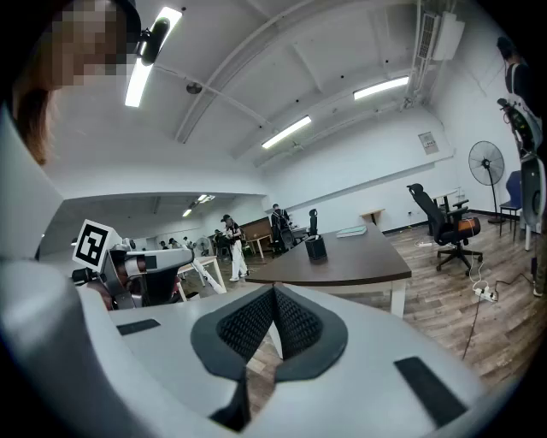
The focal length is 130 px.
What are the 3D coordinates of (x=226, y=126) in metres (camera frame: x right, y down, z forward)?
(-1.058, -2.044, 2.409)

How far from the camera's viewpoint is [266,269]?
81.1 cm

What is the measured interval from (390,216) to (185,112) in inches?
197.51

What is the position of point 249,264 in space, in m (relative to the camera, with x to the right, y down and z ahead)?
(-0.742, 1.438, 3.847)

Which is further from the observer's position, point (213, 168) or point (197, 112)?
point (213, 168)

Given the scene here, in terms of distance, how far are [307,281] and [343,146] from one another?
12.184ft

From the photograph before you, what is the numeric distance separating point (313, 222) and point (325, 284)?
7.472 feet

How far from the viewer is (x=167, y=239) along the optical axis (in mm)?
4687

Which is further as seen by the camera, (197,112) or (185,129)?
(185,129)

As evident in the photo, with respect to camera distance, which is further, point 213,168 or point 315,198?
point 315,198

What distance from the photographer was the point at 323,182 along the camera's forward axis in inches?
135.42

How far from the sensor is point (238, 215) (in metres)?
5.516

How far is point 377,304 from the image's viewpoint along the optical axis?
3.042 feet

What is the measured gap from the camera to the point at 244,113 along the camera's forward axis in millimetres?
2221

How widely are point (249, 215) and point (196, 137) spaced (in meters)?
3.350

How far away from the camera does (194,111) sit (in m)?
1.789

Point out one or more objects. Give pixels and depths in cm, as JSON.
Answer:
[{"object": "pen holder", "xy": [316, 249], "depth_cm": 71.6}, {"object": "table", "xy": [350, 267], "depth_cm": 47.1}]

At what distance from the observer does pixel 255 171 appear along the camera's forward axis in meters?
4.088
